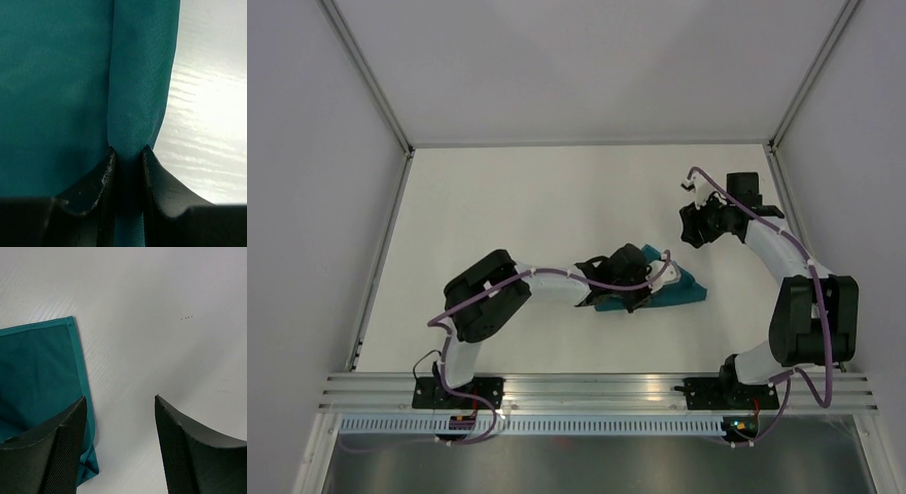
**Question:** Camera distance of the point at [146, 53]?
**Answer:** about 133 millimeters

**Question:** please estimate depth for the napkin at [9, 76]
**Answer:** about 154 millimeters

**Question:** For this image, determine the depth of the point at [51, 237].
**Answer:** about 39 millimeters

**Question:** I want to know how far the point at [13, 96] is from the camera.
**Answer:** about 155 millimeters

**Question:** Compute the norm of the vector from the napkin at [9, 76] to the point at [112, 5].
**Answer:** about 72 millimeters

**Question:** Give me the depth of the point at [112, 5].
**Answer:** about 155 millimeters

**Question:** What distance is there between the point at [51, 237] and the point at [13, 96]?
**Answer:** about 131 millimeters

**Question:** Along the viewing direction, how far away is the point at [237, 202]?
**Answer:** about 161 millimeters

